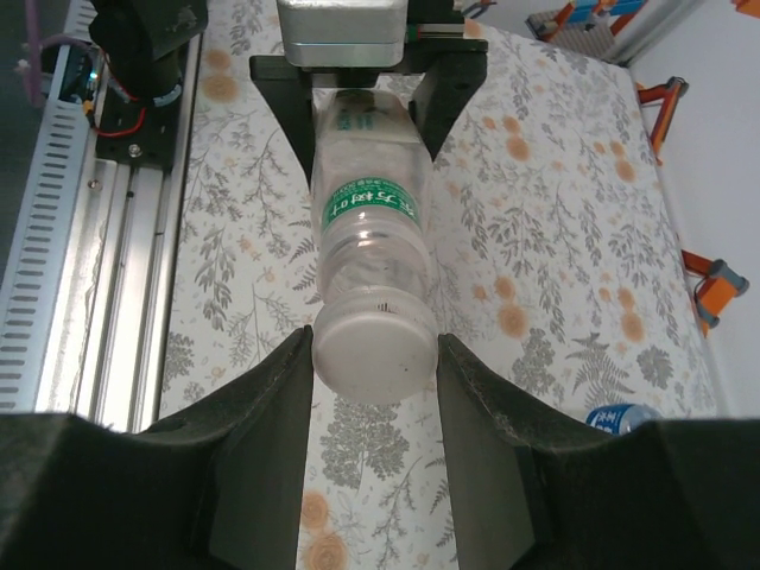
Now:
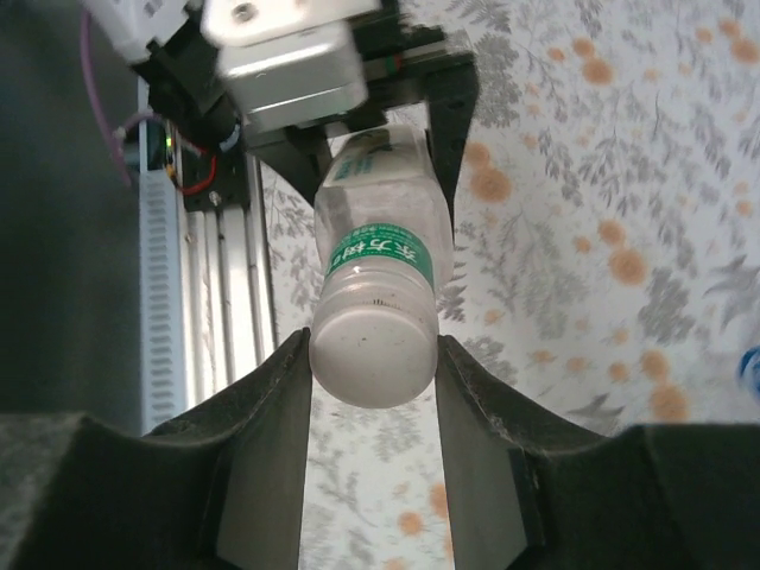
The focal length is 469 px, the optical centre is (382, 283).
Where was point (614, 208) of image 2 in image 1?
[510, 268]
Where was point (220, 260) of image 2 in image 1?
[123, 218]
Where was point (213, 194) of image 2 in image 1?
[133, 146]
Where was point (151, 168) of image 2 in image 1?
[63, 98]
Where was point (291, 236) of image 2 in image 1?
[210, 214]
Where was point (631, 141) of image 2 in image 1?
[533, 216]
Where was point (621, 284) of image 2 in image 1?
[505, 334]
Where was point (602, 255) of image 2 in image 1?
[494, 306]
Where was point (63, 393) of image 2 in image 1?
out of view
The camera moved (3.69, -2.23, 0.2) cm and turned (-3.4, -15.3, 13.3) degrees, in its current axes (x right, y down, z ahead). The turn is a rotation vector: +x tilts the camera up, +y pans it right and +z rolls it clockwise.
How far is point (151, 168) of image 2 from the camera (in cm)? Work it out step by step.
Match in image 1: (63, 98)
Lens distortion: small
With the camera's turn undone = (63, 98) rotated by (3.4, 15.3, -13.3) degrees = (185, 150)
Disparity in x = 185 − 151 = 34 px
Pixels from centre = 185 − 382 = -197 px
Depth = (focal length × move right − pixels from centre × move ahead) ÷ disparity = (469 × 3.69 − (-197) × 0.2) ÷ 34 = (1730.61 − (-39.4)) ÷ 34 = 1770.01 ÷ 34 = 52.1 cm
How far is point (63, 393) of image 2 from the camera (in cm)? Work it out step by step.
Match in image 1: out of view, so can't triangulate
Depth ≈ 44.6 cm
